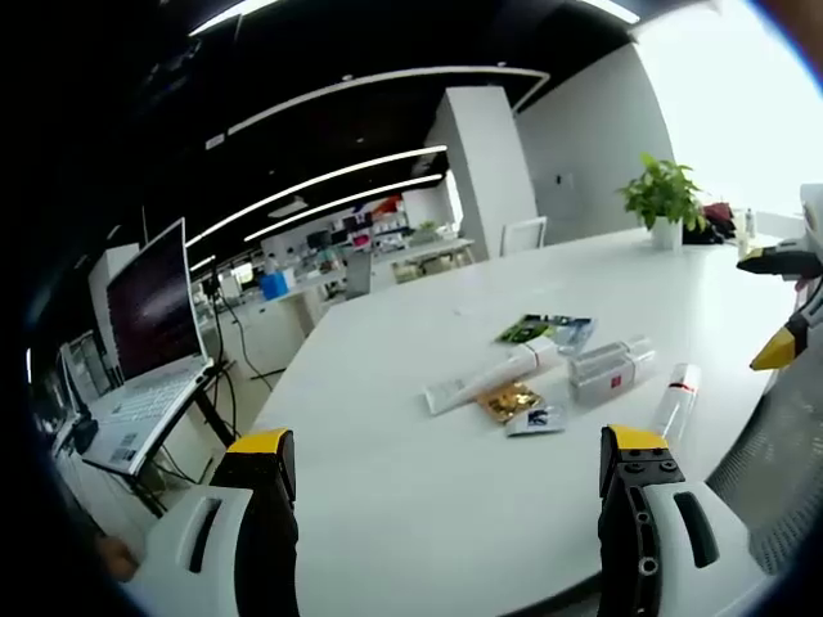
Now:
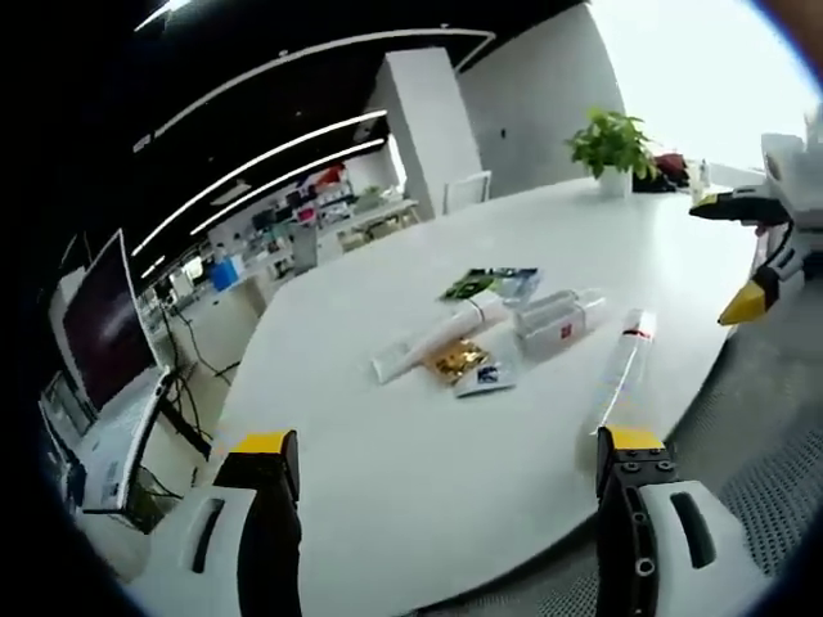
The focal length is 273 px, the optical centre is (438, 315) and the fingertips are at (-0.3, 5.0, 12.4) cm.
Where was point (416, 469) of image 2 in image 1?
[458, 500]
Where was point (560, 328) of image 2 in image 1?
[610, 378]
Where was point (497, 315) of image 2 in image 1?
[551, 361]
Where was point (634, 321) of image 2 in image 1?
[679, 374]
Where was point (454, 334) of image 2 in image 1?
[508, 376]
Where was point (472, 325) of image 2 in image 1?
[527, 369]
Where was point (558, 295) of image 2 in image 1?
[610, 346]
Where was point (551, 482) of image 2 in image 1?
[587, 524]
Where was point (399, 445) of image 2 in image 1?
[444, 476]
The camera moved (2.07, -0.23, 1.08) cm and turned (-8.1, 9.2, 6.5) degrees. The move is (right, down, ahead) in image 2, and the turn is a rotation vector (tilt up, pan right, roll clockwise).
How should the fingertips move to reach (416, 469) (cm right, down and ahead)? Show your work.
Match in image 1: (458, 500)
Lens distortion: too large to triangulate
Estimated depth ~ 20.9 cm
Right of the camera ~ -1.9 cm
Down from the camera ~ 13.4 cm
Offset = (right, down, depth) - fingertips = (-1.9, 13.4, 20.9) - (-0.3, 5.0, 12.4) = (-1.6, 8.4, 8.5) cm
Between the fingers? no
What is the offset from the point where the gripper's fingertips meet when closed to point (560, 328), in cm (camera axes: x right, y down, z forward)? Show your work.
Match in image 1: (610, 378)
Lens distortion: too large to triangulate
Estimated depth ~ 28.1 cm
Right of the camera ~ 13.5 cm
Down from the camera ~ 1.4 cm
Offset = (right, down, depth) - fingertips = (13.5, 1.4, 28.1) - (-0.3, 5.0, 12.4) = (13.8, -3.6, 15.7) cm
Between the fingers? no
